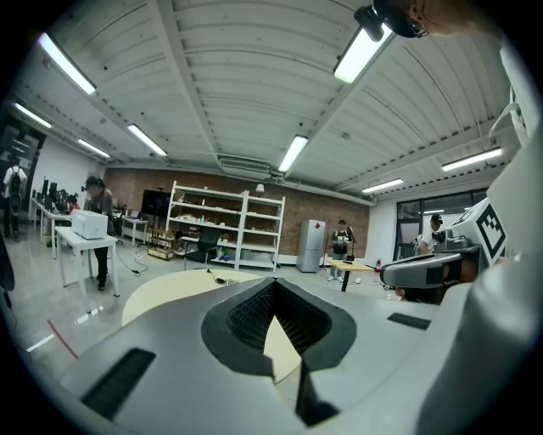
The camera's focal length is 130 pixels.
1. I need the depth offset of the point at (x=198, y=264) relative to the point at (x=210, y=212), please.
-2.3 feet.
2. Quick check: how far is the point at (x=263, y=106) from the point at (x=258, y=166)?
5.3 feet.
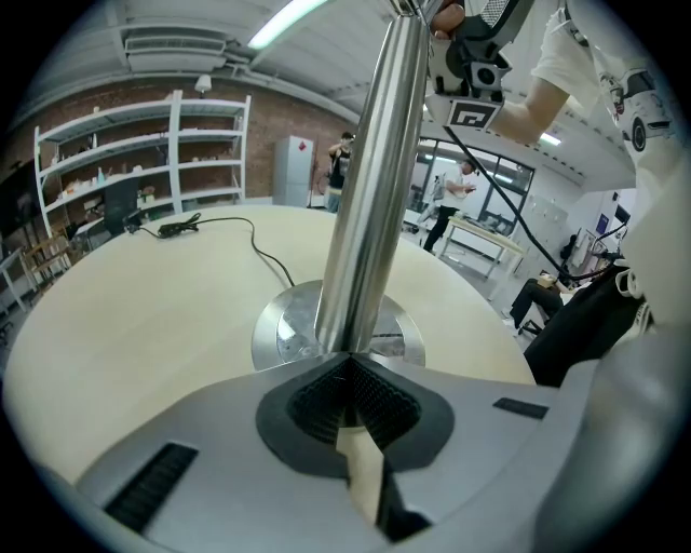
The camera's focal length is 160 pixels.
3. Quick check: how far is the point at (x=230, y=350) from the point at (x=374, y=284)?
0.4 feet.
